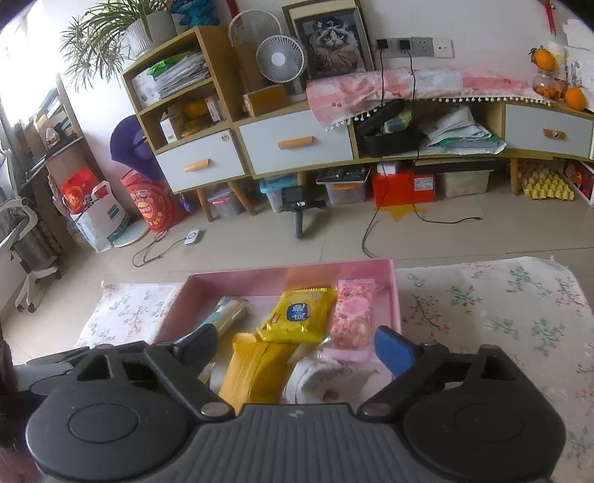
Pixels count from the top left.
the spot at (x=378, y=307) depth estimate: 274 millimeters.
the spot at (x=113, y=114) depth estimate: 1068 millimeters.
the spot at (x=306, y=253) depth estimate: 886 millimeters.
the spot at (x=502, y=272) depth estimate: 259 millimeters.
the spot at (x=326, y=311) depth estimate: 257 millimeters.
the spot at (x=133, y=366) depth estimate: 73 millimeters.
